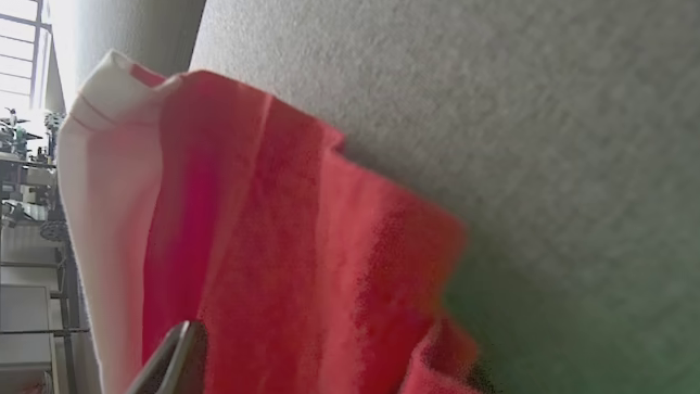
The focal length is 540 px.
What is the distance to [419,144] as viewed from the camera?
3.92 inches

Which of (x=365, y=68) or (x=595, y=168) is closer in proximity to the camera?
(x=595, y=168)

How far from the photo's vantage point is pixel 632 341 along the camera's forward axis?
0.069 m

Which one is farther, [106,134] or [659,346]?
[106,134]

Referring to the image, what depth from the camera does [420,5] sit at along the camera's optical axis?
0.326 feet

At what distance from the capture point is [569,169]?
0.075 m

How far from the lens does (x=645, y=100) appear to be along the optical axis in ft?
0.219

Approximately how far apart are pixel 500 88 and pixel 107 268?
0.307 feet

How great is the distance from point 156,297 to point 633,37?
107 mm

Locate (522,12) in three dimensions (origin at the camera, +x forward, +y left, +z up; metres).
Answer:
(0.081, -0.024, 0.026)

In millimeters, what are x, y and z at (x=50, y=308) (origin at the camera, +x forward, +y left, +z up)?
(2202, 1308, -485)

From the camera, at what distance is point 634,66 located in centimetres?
6.8

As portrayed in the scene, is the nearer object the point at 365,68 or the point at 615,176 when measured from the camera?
the point at 615,176

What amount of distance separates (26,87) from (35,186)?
965 millimetres

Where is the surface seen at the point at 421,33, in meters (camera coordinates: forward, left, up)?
(0.099, -0.012, 0.029)

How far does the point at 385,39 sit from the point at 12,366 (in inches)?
93.17

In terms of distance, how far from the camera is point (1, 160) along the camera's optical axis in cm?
208.2

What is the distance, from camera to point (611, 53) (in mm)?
70

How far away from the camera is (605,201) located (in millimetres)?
72

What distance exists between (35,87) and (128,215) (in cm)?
335.6
